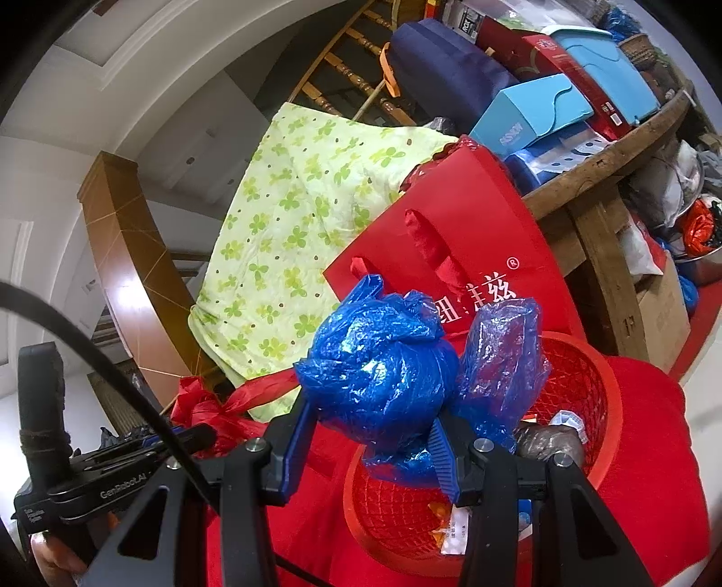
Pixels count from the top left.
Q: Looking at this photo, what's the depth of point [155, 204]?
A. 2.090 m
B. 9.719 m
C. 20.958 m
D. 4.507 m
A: A
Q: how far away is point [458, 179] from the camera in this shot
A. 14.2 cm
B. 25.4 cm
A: B
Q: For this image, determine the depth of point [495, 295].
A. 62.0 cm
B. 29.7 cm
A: B
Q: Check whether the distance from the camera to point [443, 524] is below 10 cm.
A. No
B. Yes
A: A
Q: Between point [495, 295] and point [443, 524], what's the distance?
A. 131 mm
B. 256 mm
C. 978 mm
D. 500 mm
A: B
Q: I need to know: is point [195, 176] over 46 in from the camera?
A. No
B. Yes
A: B
